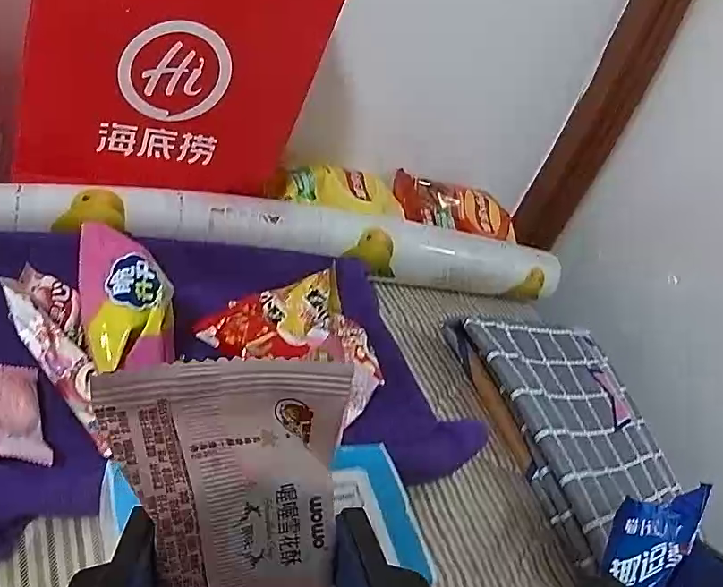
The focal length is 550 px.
Any idea how far the spot at pixel (x=431, y=442) is from the pale pink snack packet @ (x=232, y=505)? A rough figure will do. ~0.28 meters
Estimate the camera's range to the red paper bag @ (x=168, y=57). A rough figure will do. 0.36 meters, roughly.
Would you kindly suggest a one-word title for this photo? Snacks
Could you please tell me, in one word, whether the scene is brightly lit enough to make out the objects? Yes
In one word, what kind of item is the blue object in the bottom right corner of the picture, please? Packet
